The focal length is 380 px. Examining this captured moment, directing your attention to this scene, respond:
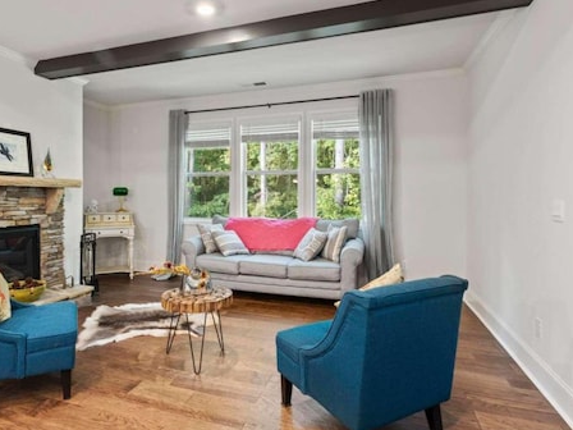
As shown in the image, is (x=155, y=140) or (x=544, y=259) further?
(x=155, y=140)

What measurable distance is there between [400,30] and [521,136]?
1.37 meters

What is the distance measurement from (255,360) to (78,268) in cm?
279

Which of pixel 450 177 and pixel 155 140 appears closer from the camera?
pixel 450 177

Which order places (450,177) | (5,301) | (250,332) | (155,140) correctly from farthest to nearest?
1. (155,140)
2. (450,177)
3. (250,332)
4. (5,301)

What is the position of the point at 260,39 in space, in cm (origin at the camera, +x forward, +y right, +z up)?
(311, -23, 148)

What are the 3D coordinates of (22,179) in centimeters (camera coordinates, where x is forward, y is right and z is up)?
(333, -255, 34)

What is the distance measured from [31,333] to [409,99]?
15.0 feet

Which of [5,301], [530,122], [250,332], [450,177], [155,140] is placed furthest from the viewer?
[155,140]

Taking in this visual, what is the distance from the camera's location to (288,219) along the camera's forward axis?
515 centimetres

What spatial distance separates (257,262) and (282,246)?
533 millimetres

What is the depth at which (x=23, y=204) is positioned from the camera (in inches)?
140

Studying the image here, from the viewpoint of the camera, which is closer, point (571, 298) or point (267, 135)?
point (571, 298)

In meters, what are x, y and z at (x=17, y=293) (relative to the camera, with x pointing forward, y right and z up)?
(3.05, -2.35, -0.69)

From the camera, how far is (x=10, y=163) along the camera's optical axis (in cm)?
341

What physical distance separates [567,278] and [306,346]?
1.51 m

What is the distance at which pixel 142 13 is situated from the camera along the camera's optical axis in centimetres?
282

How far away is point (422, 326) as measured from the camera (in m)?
1.77

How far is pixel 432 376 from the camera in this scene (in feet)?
6.22

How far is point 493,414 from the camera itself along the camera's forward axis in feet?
7.52

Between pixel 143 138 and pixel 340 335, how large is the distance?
504cm

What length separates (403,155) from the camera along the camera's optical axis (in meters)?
4.86

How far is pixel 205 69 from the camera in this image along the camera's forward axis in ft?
13.8
